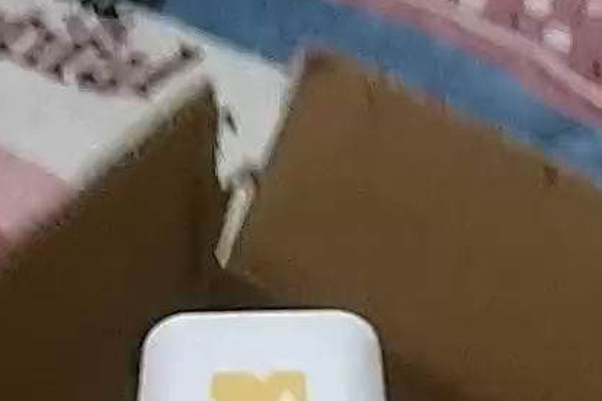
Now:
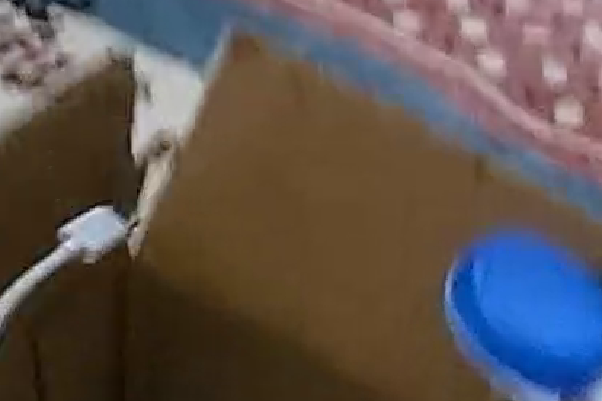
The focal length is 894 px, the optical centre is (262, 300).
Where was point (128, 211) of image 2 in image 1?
[216, 229]
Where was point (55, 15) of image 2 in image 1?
[125, 11]
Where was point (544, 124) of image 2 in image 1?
out of view
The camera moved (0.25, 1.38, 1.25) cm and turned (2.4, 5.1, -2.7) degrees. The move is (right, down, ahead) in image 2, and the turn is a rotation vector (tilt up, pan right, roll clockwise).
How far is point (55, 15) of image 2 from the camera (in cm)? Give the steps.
Same point in image 1: (125, 11)
Lens distortion: too large to triangulate
Depth ≈ 53.2 cm
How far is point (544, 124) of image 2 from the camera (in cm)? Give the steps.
Same point in image 1: out of view, so can't triangulate
Depth ≈ 48.2 cm
